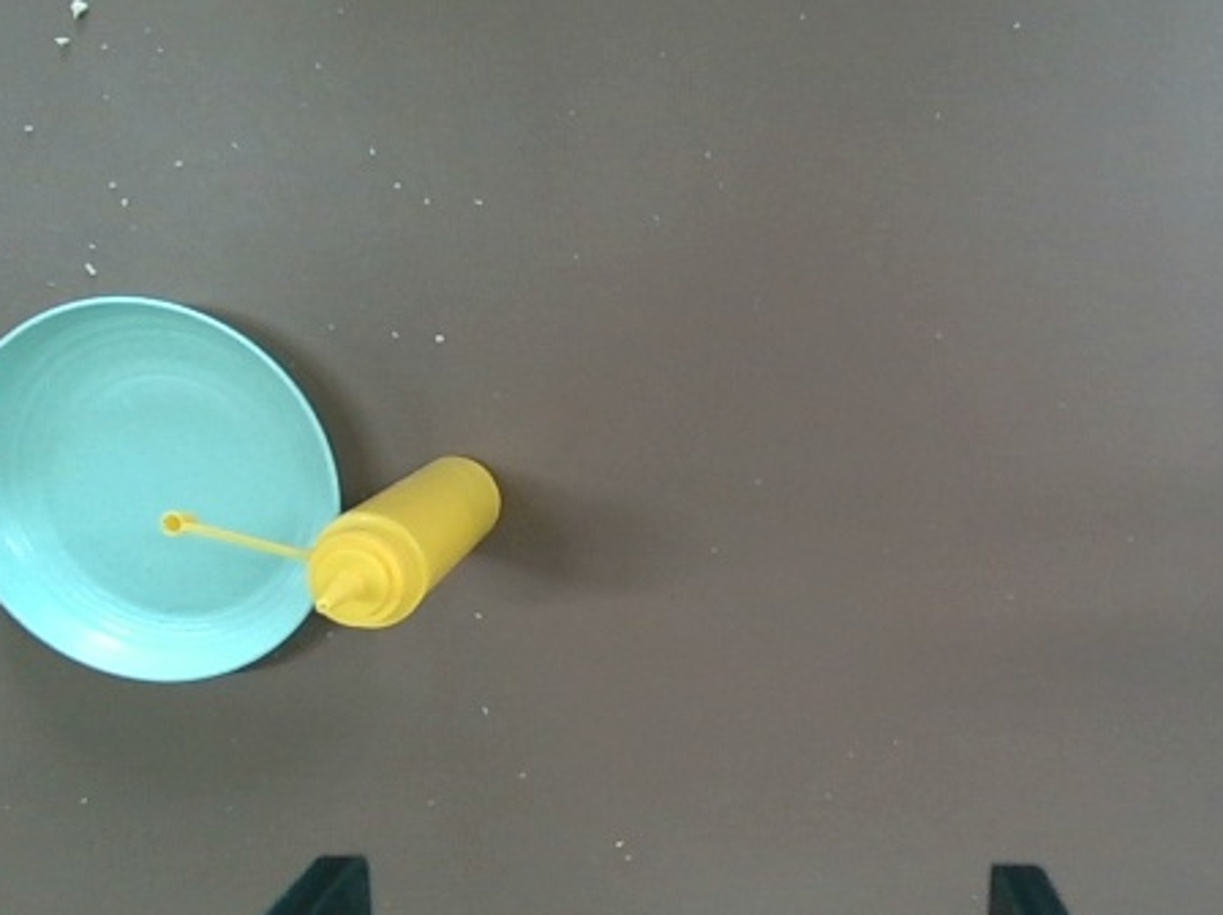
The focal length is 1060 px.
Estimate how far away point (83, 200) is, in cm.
52.2
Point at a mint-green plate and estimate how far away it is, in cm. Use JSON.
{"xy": [113, 415], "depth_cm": 53.8}
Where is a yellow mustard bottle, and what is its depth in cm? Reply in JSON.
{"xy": [385, 551], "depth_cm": 40.9}
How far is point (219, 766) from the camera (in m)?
0.585
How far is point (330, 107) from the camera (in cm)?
51.3
